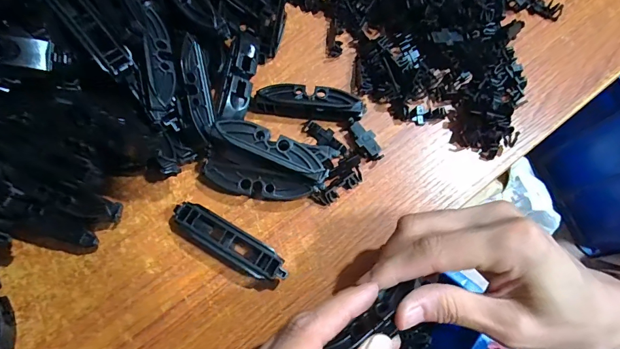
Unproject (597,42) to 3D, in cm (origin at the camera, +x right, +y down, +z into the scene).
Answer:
(22.4, -10.3, 29.9)

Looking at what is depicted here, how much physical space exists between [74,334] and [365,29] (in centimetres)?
29.1

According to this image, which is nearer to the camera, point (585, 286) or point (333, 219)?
point (585, 286)

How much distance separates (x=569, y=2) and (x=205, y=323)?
363mm

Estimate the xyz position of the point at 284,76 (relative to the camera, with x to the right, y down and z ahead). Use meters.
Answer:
(-0.019, -0.075, 0.292)

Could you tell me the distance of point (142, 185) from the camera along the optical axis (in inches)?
10.51

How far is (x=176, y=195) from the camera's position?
0.26m

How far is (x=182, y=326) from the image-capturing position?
0.24 metres

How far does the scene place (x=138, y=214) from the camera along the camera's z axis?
0.853 ft

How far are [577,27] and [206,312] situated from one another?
347mm

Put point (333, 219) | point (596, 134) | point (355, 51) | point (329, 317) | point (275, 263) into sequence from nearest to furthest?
1. point (329, 317)
2. point (275, 263)
3. point (333, 219)
4. point (355, 51)
5. point (596, 134)

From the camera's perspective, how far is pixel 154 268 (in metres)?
0.25

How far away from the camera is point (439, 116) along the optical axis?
0.28 metres

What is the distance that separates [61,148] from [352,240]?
193mm

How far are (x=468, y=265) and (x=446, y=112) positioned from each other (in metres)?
0.14

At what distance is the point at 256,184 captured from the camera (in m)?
0.25

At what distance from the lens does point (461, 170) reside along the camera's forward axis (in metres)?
0.27

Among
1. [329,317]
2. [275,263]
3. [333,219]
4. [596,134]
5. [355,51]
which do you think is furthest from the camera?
[596,134]

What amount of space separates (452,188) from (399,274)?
10.6 cm

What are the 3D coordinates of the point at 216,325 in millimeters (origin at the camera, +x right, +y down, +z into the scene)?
(-58, 94, 240)

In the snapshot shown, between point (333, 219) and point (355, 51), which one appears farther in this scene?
point (355, 51)

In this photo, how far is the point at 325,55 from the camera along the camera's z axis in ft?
0.97
